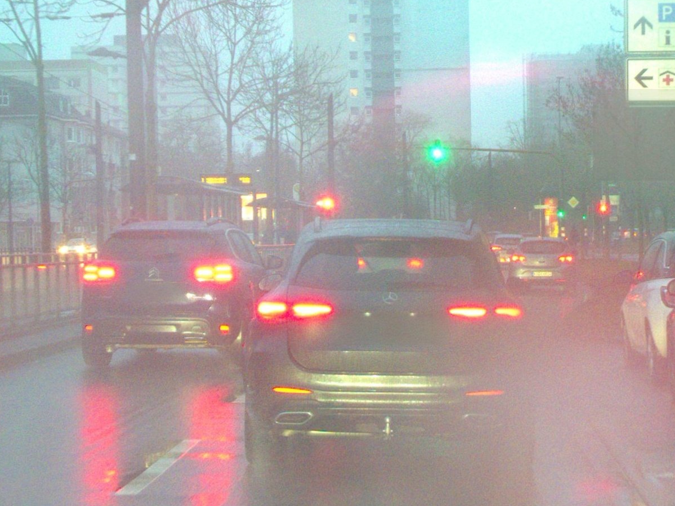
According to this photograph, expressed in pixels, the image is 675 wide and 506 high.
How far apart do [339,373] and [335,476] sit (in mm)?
602

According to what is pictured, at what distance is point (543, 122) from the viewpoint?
28418 millimetres

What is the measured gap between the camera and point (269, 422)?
11333 mm

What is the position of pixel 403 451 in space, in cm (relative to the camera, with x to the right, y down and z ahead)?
(39, 115, 1129)

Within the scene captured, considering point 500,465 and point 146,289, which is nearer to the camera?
point 500,465

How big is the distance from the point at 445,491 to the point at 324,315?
1.25 m

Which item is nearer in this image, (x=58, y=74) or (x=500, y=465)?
(x=500, y=465)

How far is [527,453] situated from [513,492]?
24 cm

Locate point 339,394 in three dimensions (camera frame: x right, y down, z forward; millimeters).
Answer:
(12, 821, 11301)

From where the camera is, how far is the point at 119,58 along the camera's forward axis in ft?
121

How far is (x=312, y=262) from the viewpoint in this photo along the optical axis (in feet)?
37.8

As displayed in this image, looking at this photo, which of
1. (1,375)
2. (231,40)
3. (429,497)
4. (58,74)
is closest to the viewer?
(429,497)

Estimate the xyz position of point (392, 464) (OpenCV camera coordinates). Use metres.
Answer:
(0.32, 1.23, 11.33)

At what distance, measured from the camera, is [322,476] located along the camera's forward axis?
11.3 meters

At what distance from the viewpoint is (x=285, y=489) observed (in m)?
11.4

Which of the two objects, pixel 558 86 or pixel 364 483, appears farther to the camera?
pixel 558 86

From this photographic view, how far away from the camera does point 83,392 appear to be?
20660 mm

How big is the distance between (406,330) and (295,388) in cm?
73

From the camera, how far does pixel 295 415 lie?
11.4 m

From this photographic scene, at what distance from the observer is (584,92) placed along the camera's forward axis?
28.3 metres

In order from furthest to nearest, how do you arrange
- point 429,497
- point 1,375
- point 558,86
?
1. point 558,86
2. point 1,375
3. point 429,497

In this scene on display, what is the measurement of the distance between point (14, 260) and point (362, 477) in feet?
46.9

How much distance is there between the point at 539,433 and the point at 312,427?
52.7 inches
